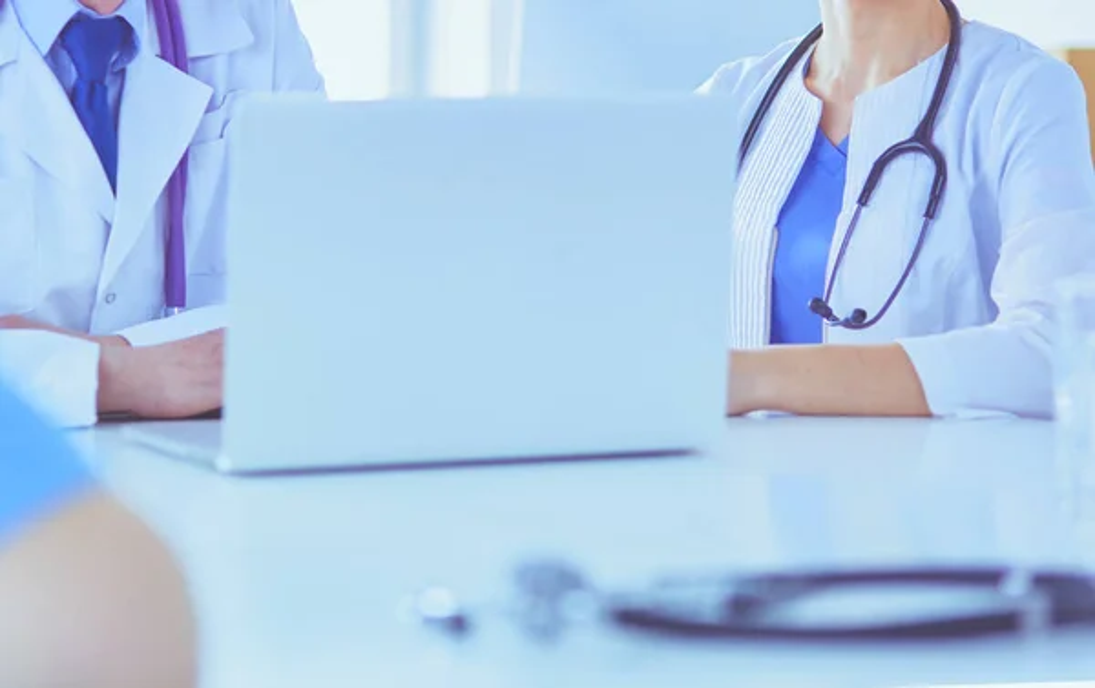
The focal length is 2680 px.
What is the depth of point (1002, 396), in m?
2.088
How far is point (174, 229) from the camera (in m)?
2.356
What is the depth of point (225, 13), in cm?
244.3
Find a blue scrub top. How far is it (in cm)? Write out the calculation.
Location: (807, 243)
Opposite edges: (787, 344), (827, 137)
Size in pixels = √((827 - 787)² + (344 - 137)²) = 211 px
Physical size ≈ 19.7 cm
Distance from the camera = focal length × physical size / size in pixels = 2680 × 19.7 / 211 = 250.2 cm
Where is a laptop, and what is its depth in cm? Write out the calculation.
Location: (469, 281)
Opposite edges: (125, 429), (727, 243)
Size in pixels = √((727 - 125)² + (429 - 243)²) = 630 px
Physical size ≈ 40.0 cm
Distance from the camera = focal length × physical size / size in pixels = 2680 × 40.0 / 630 = 170.2 cm
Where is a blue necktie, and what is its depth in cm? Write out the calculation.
Location: (92, 83)
Opposite edges: (88, 17), (115, 192)
Size in pixels = √((115 - 88)² + (192 - 17)²) = 177 px
Physical size ≈ 15.5 cm
Distance from the camera = focal length × physical size / size in pixels = 2680 × 15.5 / 177 = 234.7 cm
